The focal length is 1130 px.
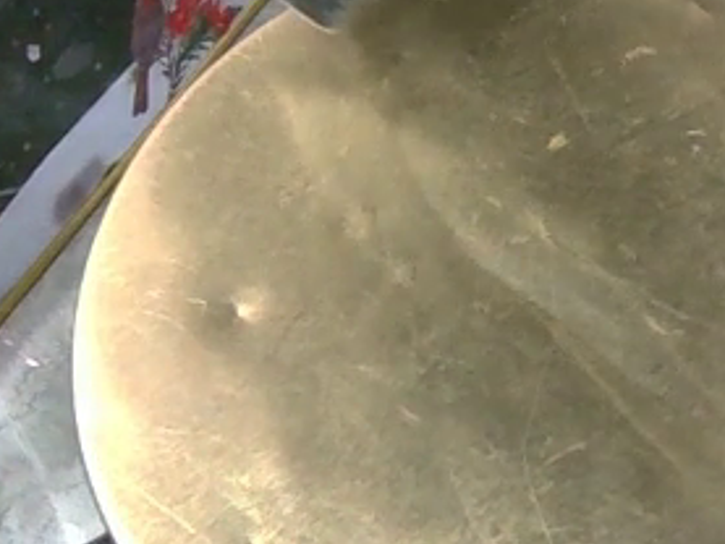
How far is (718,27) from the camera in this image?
0.351 ft

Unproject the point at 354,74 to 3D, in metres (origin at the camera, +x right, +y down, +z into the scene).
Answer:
(0.000, -0.019, 0.112)

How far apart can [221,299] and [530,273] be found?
0.027 meters

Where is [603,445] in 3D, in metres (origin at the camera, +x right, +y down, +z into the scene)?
(0.019, 0.014, 0.089)

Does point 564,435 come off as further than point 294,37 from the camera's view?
No

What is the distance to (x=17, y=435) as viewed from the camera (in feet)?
0.588

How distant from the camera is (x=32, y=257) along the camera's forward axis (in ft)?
0.630

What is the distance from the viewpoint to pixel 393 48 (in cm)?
11.3

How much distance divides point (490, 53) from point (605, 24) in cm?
1.2

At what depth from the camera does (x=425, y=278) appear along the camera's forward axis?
10.0cm

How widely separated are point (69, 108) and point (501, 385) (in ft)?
0.363

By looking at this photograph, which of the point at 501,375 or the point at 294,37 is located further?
the point at 294,37

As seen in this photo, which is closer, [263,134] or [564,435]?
[564,435]

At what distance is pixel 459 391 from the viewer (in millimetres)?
94

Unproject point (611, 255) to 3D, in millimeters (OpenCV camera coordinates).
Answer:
(22, -2, 97)

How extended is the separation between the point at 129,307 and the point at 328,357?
0.018 meters

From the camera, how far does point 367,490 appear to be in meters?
0.091

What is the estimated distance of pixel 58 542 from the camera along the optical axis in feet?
0.554

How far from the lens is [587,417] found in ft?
0.296
